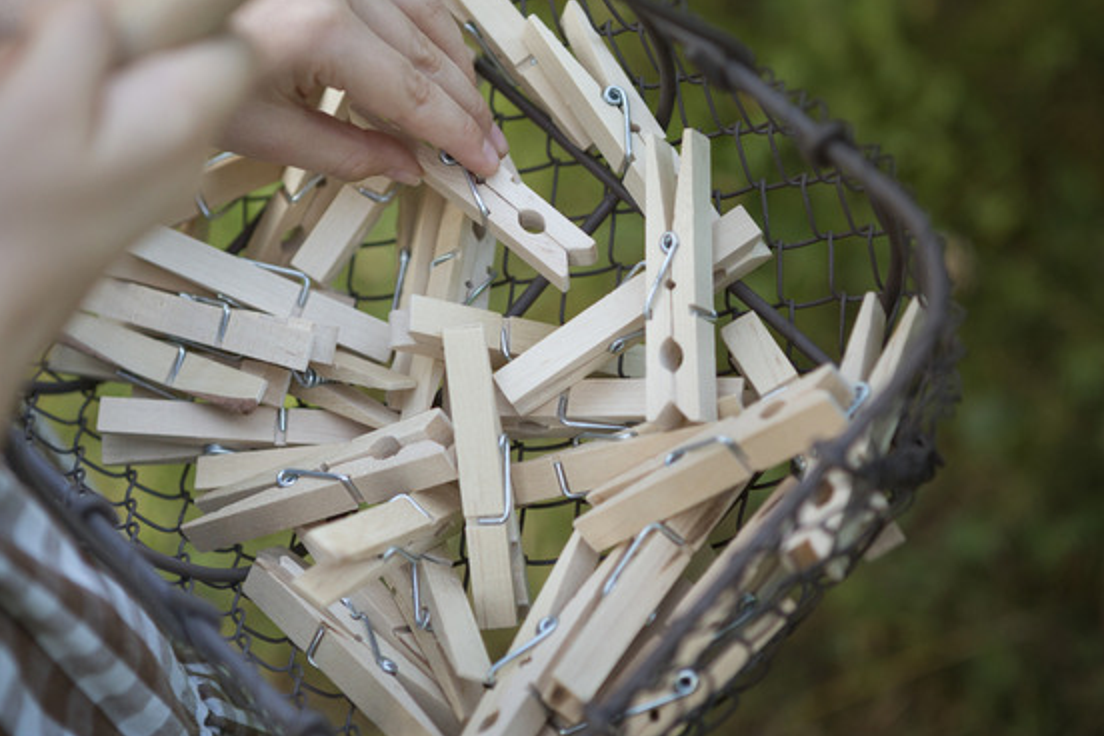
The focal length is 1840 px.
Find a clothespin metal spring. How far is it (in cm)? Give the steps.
Location: (507, 487)
Opposite edges: (499, 523), (509, 435)
Apparent size = sqrt((509 - 499)^2 + (523 - 435)^2) = 89 px
True size ≈ 2.1 cm
Distance = focal length * true size / apparent size = 1840 * 2.1 / 89 = 43.4 cm
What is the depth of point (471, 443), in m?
0.436
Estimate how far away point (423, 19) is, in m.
0.451
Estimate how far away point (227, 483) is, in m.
0.461
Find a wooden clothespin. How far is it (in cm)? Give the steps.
Location: (485, 481)
Opposite edges: (465, 329), (505, 625)
Apparent size = sqrt((505 - 465)^2 + (625 - 329)^2) = 299 px
True size ≈ 7.1 cm
Distance = focal length * true size / apparent size = 1840 * 7.1 / 299 = 43.7 cm
